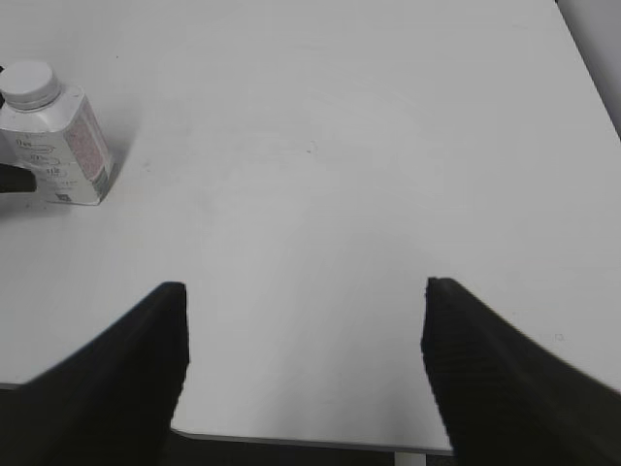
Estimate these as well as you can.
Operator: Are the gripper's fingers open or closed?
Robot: The gripper is open.
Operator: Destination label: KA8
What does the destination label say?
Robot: The destination label says KA8.
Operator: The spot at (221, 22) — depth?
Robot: 617 mm
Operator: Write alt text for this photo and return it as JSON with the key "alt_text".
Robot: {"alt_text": "A mostly bare white table seen from a gripper's camera, with a white capped container at the left edge."}
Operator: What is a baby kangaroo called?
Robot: A joey
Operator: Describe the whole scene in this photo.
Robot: A smooth white tabletop fills most of the view, with a white capped container with printing on its sides near the left edge. Two dark, blurry shapes reach in from the bottom of the picture, and the rest of the table is empty.
